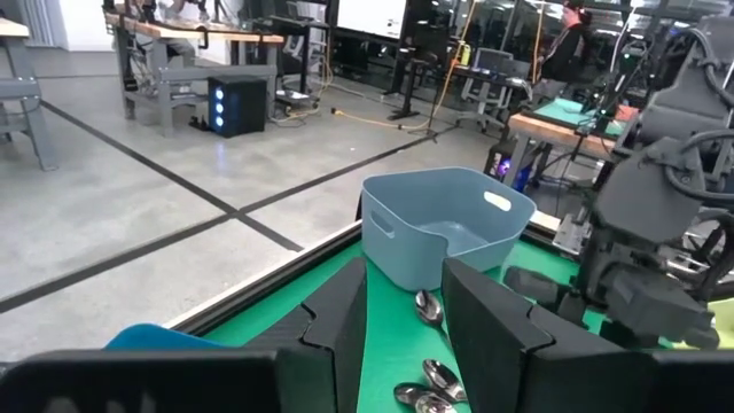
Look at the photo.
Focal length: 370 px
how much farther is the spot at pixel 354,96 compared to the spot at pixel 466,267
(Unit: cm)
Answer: 509.5 cm.
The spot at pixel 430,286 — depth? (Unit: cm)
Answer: 53.7 cm.
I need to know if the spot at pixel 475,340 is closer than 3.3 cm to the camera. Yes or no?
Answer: No.
